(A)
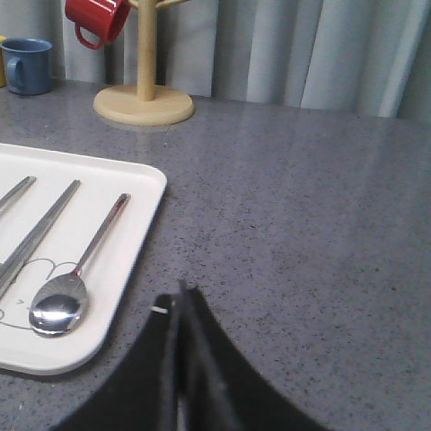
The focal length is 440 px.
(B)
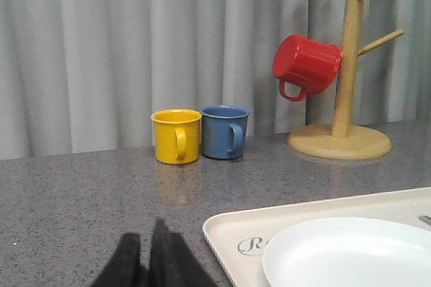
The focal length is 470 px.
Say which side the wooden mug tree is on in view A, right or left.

Left.

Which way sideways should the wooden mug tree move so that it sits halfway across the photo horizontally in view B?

Left.

